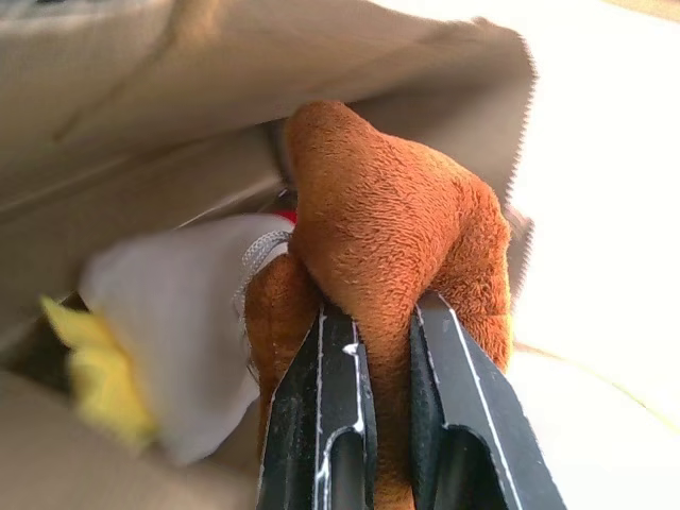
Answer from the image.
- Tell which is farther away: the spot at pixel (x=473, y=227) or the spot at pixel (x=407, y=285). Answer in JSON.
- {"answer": "spot at pixel (x=473, y=227)"}
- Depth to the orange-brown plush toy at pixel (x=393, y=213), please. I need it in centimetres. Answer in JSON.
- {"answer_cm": 8.1}
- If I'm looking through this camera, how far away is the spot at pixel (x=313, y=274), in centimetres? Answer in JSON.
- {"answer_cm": 8.6}
